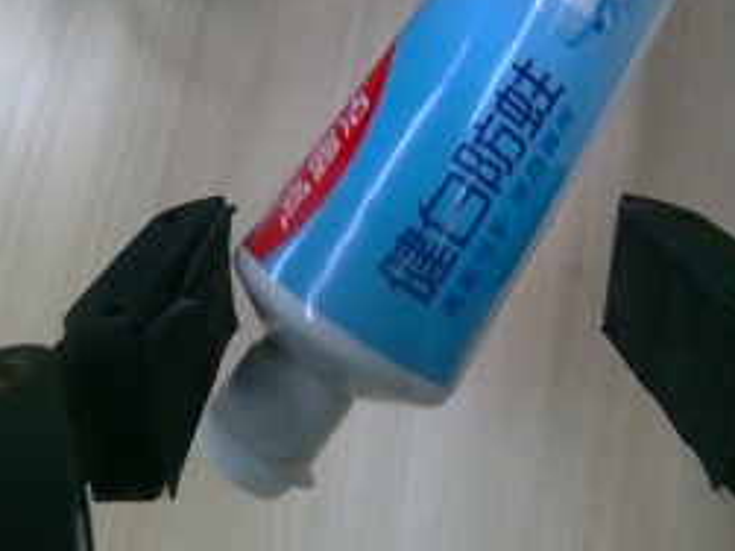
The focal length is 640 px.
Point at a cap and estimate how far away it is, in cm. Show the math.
Position in the image: (276, 411)
Edges: (234, 483), (310, 372)
Apparent size = sqrt((310 - 234)^2 + (483 - 372)^2) = 135 px
Physical size ≈ 1.9 cm
Distance = focal length * physical size / apparent size = 640 * 1.9 / 135 = 9.0 cm
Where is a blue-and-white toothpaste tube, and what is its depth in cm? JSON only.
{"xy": [387, 247], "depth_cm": 7.0}
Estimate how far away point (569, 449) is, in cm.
17.1
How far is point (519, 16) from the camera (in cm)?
8.4
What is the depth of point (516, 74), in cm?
8.4
